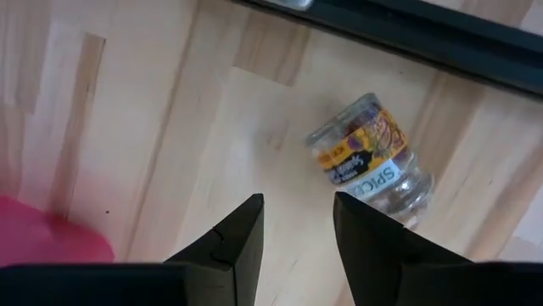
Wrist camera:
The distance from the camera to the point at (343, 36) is 5.8 inches.
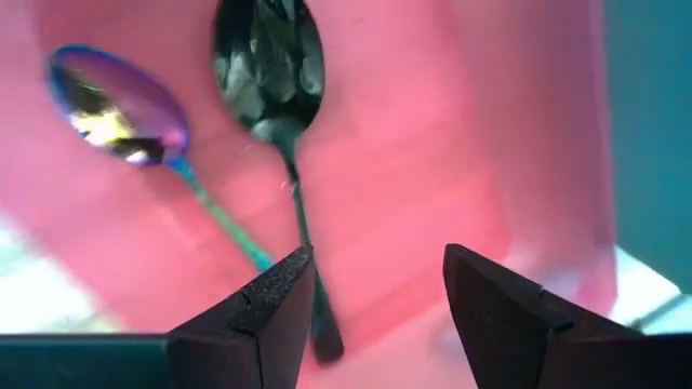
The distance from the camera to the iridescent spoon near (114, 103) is 4.7 inches.
